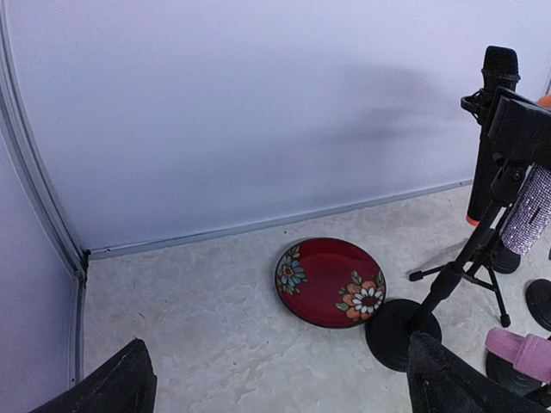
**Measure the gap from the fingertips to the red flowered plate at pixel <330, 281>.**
34.4cm

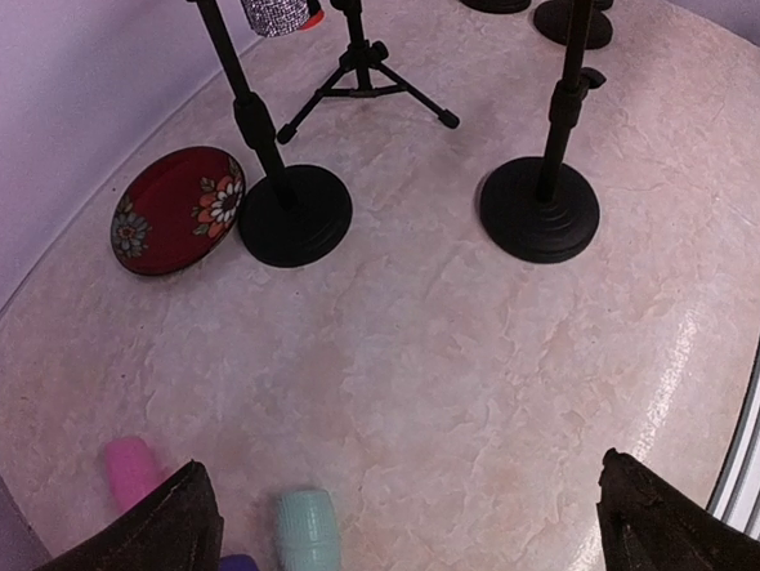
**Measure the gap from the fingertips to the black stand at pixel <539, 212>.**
33.5cm

